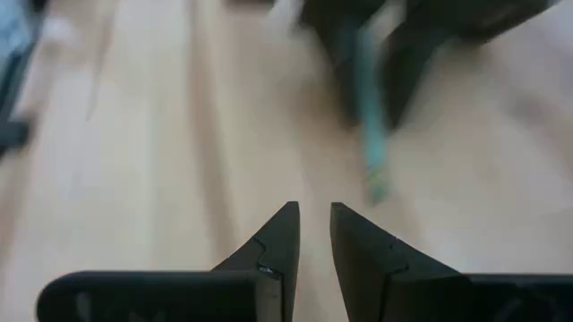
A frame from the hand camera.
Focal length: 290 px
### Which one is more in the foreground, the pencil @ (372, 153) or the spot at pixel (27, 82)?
pencil @ (372, 153)

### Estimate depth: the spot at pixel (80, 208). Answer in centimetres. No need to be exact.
16

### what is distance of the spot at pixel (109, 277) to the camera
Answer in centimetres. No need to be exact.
4

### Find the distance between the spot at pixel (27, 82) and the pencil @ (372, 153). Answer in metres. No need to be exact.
0.26

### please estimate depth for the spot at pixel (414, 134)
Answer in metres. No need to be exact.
0.18

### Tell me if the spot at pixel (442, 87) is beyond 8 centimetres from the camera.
Yes

